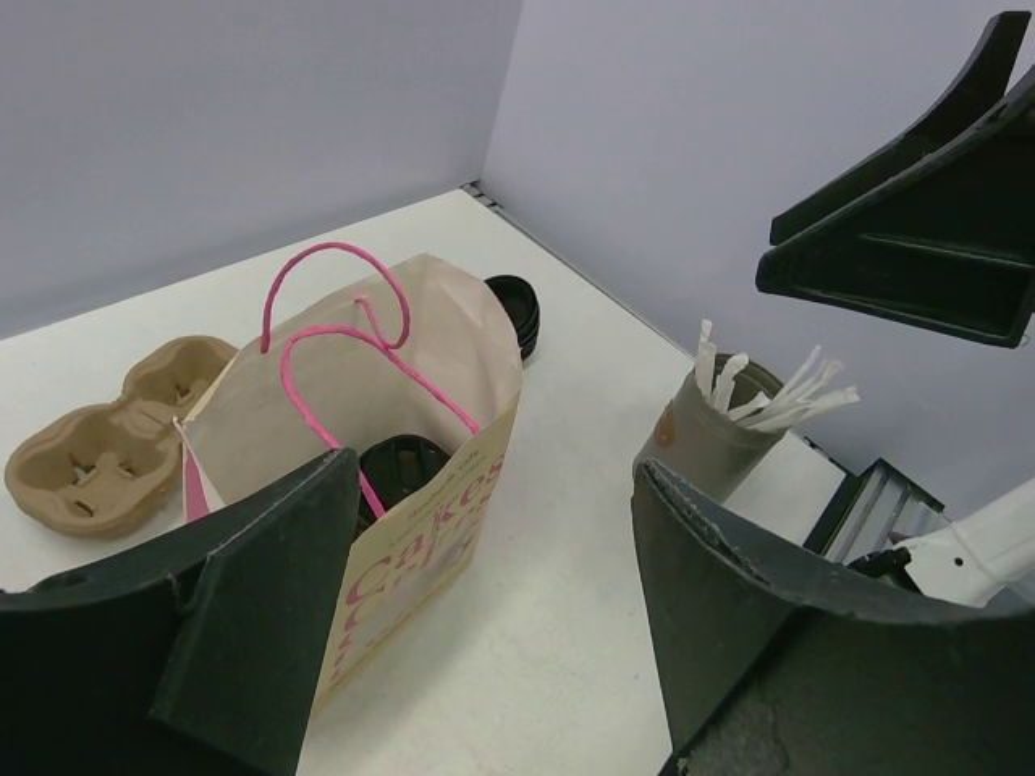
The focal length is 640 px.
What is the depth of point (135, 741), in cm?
6.8
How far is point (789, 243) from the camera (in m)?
0.23
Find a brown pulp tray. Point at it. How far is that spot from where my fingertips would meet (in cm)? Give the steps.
Where the fingertips would meet: at (492, 468), depth ≈ 14.9 cm
Brown pulp tray: at (105, 461), depth ≈ 53.3 cm
Ahead = object depth − fingertip depth = 53.3 − 14.9 = 38.4 cm
Right of the fingertips ≈ -34.1 cm
Down from the fingertips ≈ 3.9 cm
Total distance = √(ahead² + right² + down²) = √(38.4² + (-34.1)² + 3.9²) = 51.5 cm
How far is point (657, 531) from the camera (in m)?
0.12
